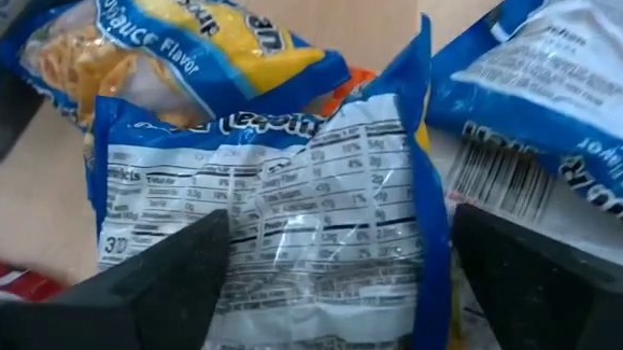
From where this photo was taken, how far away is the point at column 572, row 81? The depth is 10.3 centimeters.
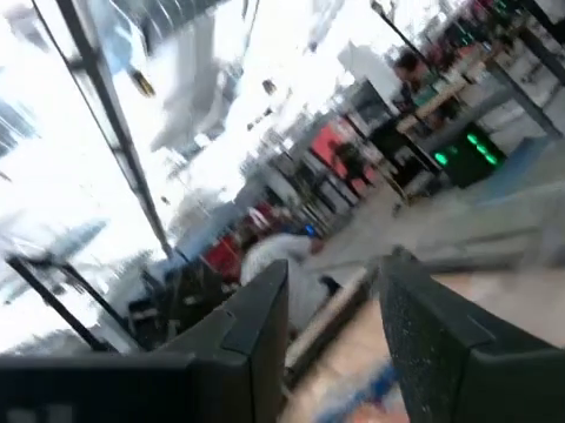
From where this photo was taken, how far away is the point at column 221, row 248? The depth is 452.3 centimeters.
